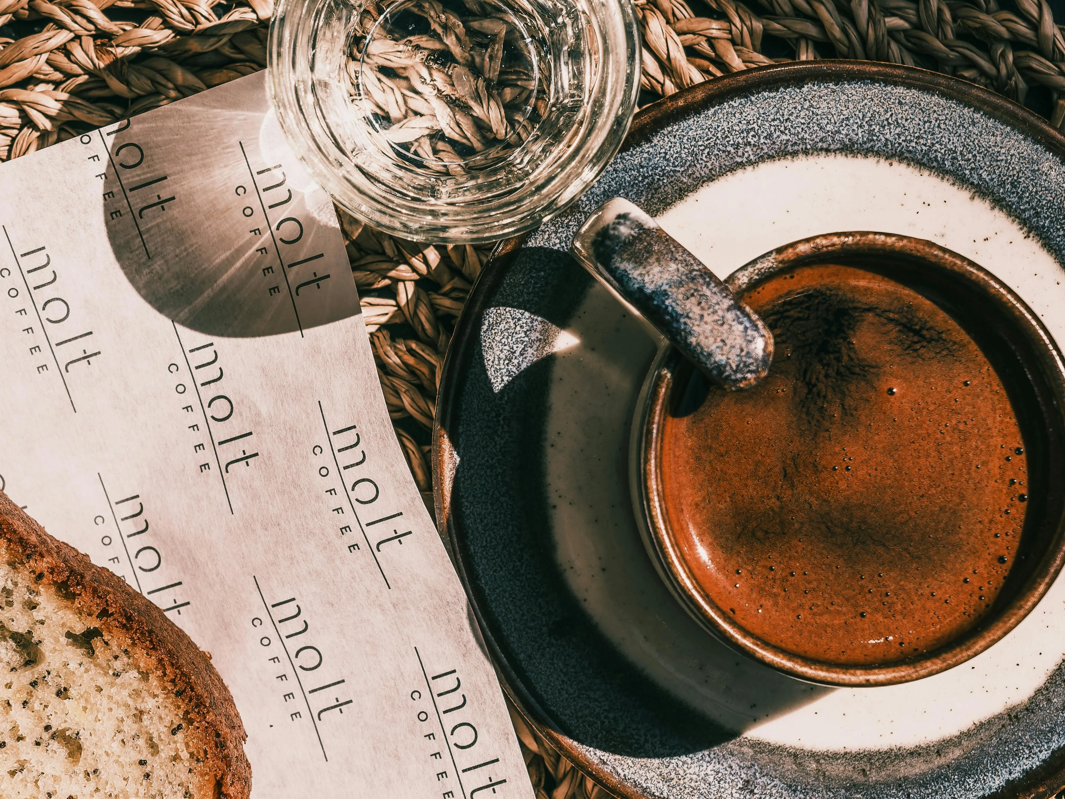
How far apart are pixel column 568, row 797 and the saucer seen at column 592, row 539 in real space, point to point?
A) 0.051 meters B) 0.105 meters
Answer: A
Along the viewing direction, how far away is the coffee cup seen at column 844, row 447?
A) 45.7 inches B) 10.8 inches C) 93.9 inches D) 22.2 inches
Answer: B
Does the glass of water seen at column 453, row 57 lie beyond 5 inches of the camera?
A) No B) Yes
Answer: B
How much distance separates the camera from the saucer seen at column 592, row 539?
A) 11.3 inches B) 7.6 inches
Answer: A
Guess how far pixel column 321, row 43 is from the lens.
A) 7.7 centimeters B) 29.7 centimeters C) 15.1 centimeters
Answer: B
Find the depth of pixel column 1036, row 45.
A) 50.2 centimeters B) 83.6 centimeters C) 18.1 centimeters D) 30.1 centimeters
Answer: D
